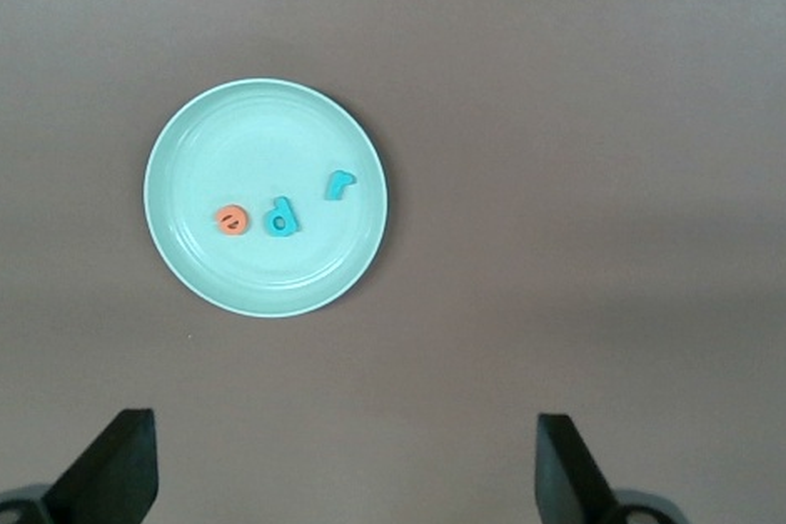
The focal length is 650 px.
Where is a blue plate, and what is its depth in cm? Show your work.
Location: (266, 147)
Edge pixels: (144, 197), (386, 197)
Size in the image = 386 - 144 = 242 px
Physical size ~ 19.9 cm
Depth = focal length * physical size / size in the image = 650 * 19.9 / 242 = 53.5 cm
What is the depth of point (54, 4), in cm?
52.5
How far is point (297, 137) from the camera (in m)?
0.534
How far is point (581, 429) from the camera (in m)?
0.582
